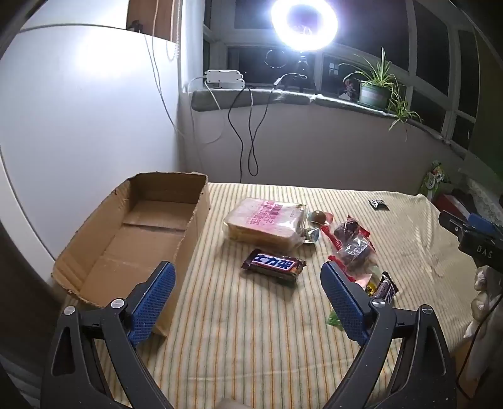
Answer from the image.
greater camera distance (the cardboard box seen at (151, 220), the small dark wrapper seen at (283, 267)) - The cardboard box
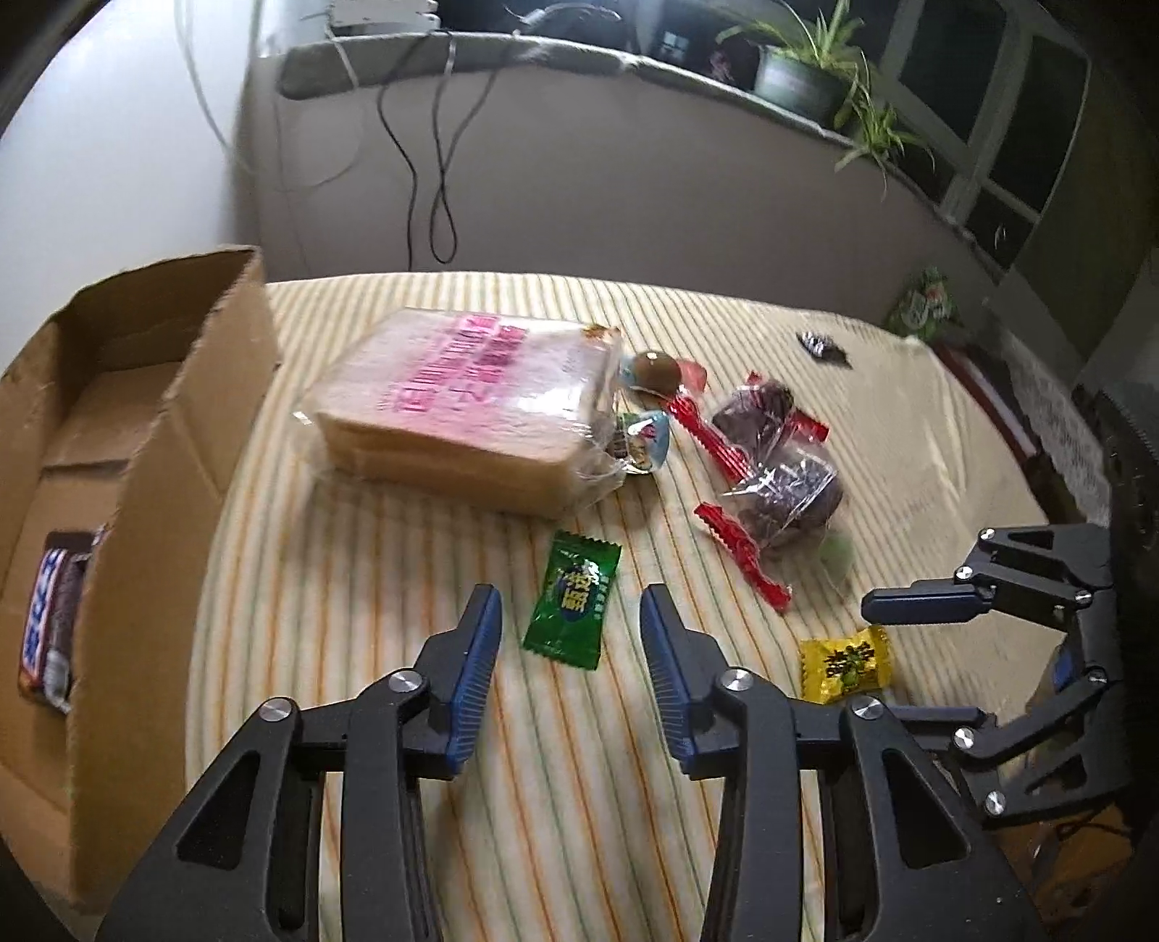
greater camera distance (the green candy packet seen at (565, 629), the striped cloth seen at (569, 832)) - The green candy packet
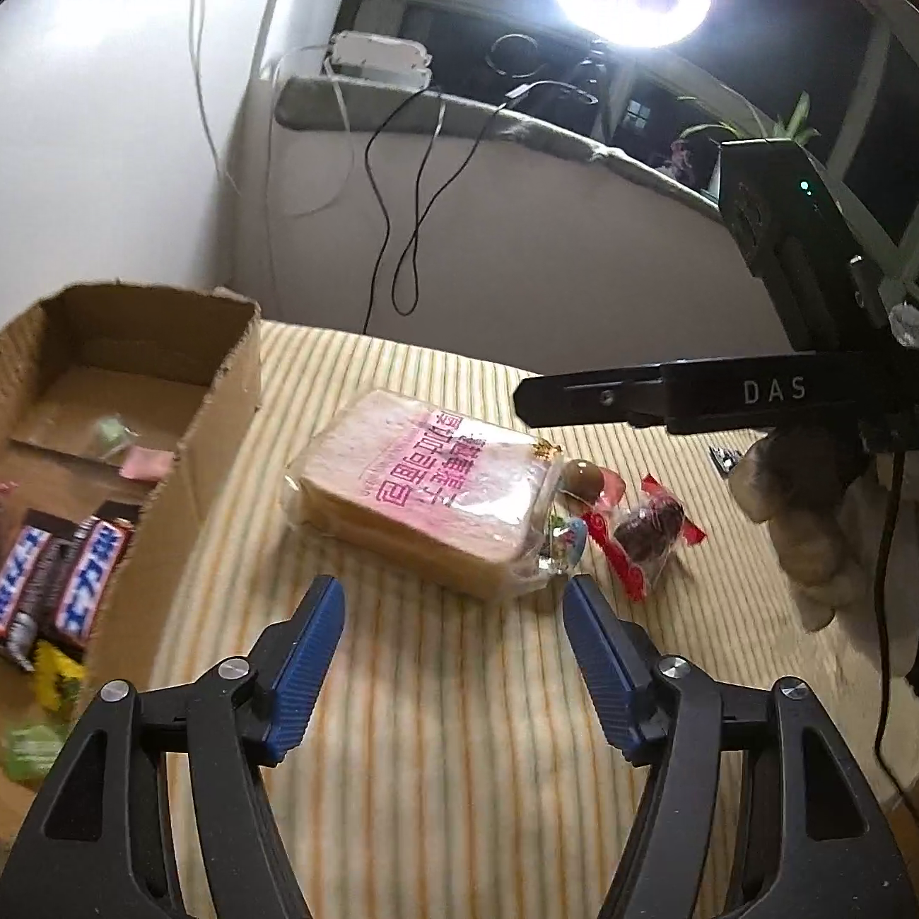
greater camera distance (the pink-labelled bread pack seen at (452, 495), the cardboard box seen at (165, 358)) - The cardboard box
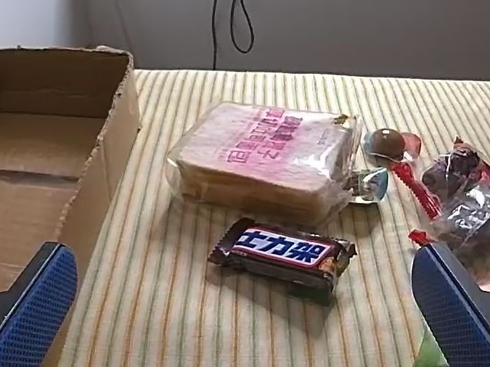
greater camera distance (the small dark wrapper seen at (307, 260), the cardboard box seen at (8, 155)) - The cardboard box
